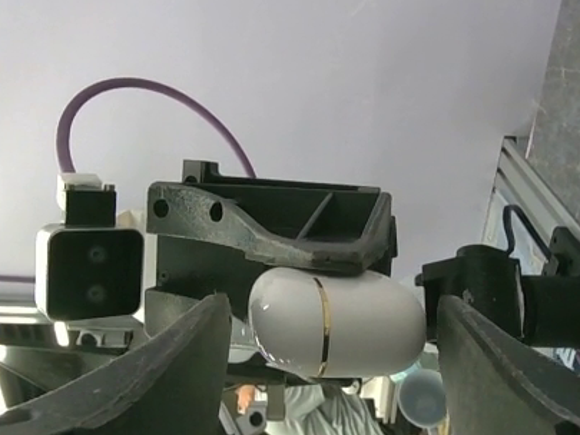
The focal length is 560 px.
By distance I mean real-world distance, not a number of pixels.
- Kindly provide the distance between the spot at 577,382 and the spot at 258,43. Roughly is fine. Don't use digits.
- Six hundred forty-five millimetres
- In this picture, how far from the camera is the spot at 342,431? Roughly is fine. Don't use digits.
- One thousand five hundred seventy-seven millimetres
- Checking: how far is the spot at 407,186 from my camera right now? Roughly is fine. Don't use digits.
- Seven hundred sixty-one millimetres
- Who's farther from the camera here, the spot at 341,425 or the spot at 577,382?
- The spot at 341,425
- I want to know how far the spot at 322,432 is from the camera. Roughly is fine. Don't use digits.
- One thousand five hundred sixty-three millimetres
